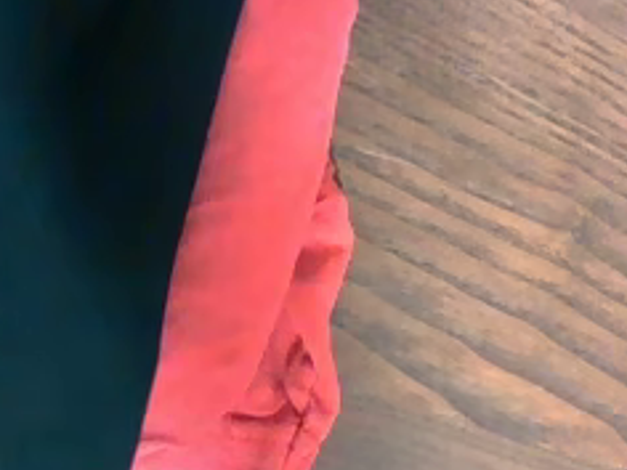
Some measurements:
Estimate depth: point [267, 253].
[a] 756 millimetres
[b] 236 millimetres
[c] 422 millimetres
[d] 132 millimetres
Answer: b
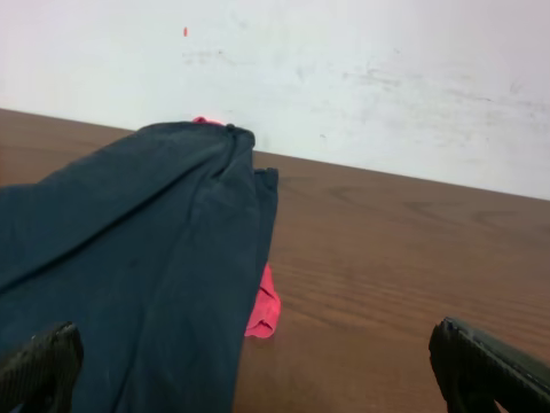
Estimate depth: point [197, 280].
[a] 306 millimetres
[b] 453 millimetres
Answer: a
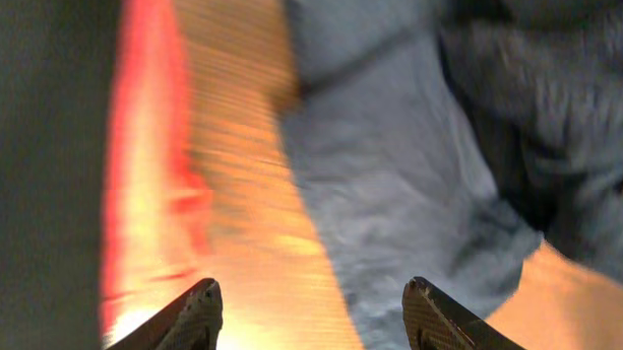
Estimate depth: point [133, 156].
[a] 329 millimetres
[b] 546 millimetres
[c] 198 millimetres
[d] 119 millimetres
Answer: c
